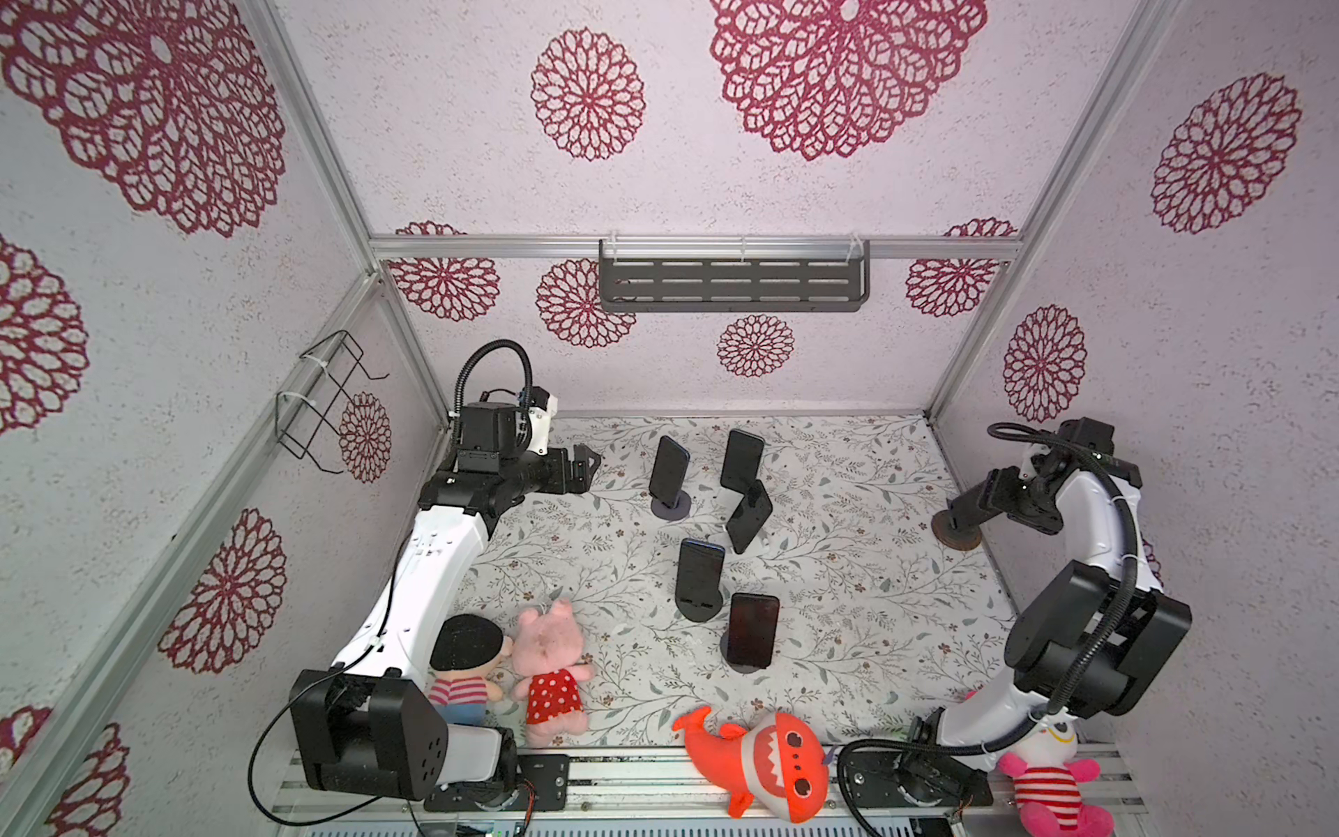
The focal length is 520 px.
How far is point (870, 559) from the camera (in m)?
0.999
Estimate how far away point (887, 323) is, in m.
1.106
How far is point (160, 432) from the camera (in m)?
0.575
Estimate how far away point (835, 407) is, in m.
1.280
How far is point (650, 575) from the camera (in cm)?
97.3
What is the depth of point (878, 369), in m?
1.198
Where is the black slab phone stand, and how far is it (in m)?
(696, 598), 0.889 m
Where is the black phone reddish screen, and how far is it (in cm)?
(753, 624), 78.8 cm
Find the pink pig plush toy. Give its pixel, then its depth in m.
(548, 639), 0.817 m
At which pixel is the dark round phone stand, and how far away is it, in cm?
(745, 669), 84.6 cm
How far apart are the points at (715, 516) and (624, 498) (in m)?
0.194
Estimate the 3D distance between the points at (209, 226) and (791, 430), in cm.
105.3
